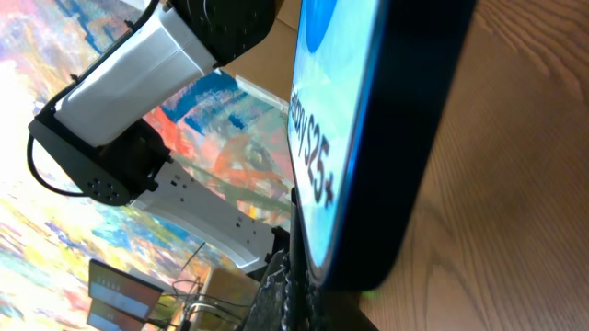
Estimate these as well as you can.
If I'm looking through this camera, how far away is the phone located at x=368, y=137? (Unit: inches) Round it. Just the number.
1
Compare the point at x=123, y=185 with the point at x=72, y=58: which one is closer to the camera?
point at x=123, y=185
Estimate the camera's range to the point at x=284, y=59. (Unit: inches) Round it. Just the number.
32
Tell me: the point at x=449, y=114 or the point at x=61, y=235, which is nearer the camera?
point at x=449, y=114
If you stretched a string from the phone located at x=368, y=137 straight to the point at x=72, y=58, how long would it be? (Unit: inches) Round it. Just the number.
45
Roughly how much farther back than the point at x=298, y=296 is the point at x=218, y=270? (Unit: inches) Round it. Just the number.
53
